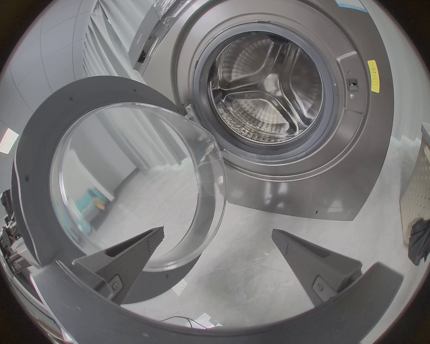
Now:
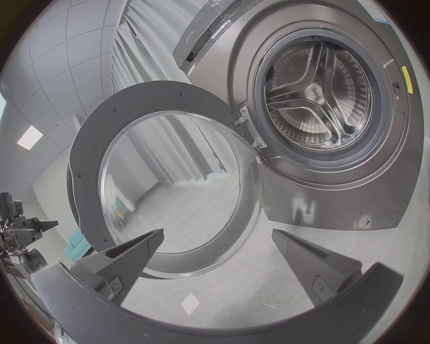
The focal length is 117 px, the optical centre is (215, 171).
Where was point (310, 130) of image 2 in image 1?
[268, 120]
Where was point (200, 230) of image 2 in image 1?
[172, 213]
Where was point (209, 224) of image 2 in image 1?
[180, 208]
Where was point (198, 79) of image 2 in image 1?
[150, 78]
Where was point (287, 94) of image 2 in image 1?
[245, 86]
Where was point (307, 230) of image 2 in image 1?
[261, 213]
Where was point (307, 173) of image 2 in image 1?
[249, 165]
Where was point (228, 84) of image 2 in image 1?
[173, 84]
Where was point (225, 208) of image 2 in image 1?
[194, 192]
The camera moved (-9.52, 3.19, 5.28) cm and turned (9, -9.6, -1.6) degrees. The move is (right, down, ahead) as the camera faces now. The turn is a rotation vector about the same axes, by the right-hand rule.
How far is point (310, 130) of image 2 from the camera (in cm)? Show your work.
Same point in image 1: (268, 120)
Lens distortion: too large to triangulate
Estimated depth ≈ 42.0 cm
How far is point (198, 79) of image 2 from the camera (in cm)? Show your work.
Same point in image 1: (150, 78)
Lens distortion: too large to triangulate
Estimated depth ≈ 30.4 cm
